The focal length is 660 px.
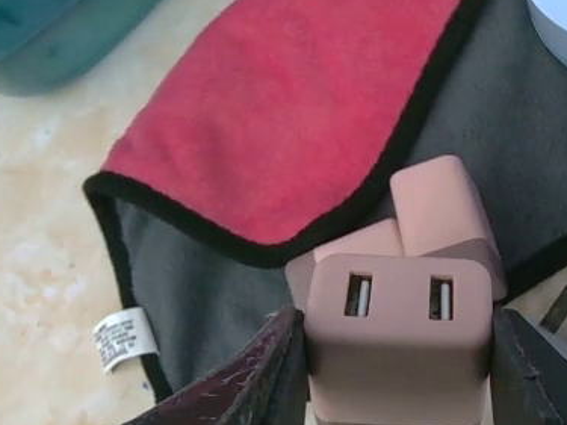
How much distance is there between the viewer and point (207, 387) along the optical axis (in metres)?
0.10

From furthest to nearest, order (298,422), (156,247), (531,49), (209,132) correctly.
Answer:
(156,247) > (209,132) > (531,49) > (298,422)

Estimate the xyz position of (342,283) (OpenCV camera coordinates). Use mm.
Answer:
(13, 15, 140)

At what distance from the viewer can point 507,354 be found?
0.11m

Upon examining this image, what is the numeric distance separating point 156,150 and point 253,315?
0.247ft

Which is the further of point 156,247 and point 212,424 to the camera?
point 156,247

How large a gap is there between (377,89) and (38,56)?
0.15 metres

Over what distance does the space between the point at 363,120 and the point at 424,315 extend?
14.8cm

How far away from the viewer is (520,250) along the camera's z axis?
0.755 feet

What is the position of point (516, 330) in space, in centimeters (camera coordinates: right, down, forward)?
(4.4, 2.3, 11.9)

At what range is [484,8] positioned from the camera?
257mm

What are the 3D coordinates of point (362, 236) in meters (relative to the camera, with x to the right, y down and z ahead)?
(0.028, 0.009, 0.232)

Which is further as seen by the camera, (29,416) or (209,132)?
(29,416)

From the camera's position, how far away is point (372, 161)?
0.860 ft

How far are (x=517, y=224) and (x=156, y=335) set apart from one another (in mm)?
153

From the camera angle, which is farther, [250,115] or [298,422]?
[250,115]

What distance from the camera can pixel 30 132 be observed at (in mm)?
355

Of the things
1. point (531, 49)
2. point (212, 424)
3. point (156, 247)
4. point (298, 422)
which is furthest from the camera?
point (156, 247)

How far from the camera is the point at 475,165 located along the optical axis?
0.803 ft

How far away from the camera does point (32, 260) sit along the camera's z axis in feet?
1.09

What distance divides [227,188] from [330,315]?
0.14 metres

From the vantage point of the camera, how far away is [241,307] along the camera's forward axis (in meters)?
0.27

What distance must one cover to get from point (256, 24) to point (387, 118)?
70 mm
